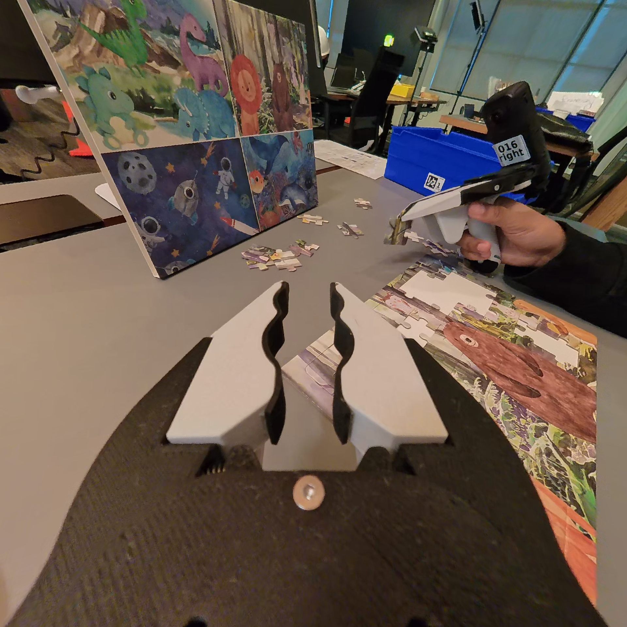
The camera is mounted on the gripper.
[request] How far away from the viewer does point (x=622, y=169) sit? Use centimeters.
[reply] 190
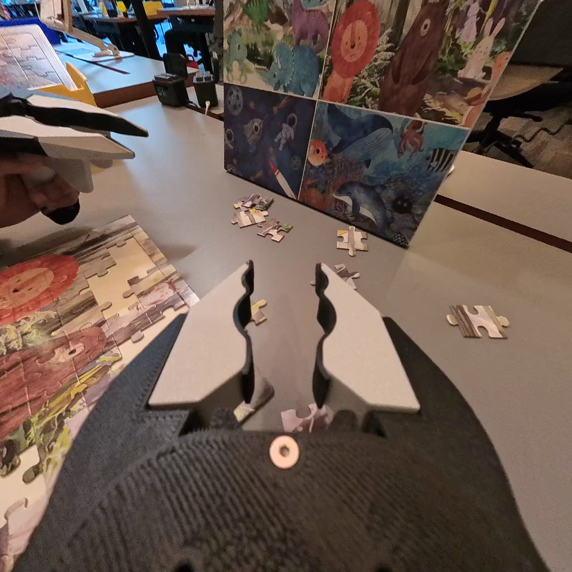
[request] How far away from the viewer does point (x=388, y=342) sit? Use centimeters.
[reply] 8
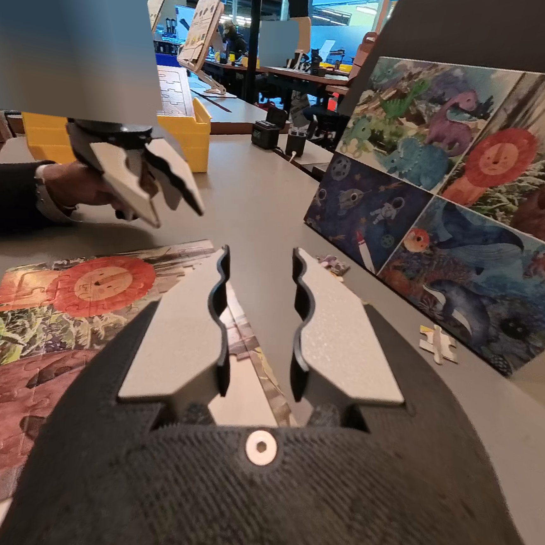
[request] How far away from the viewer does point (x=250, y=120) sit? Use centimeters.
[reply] 84
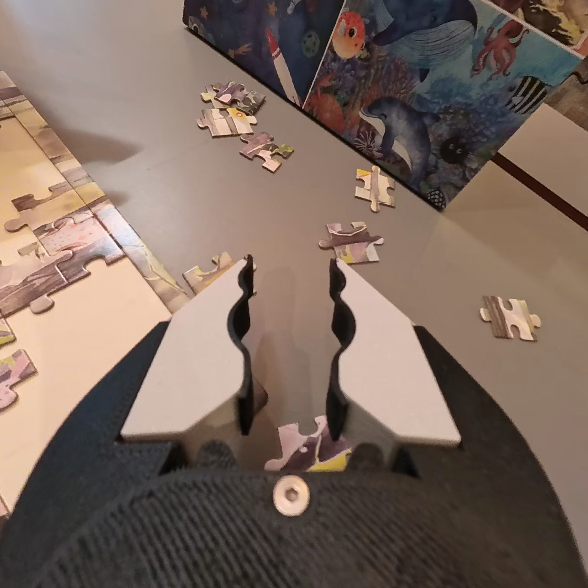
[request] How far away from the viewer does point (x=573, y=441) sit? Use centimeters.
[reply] 19
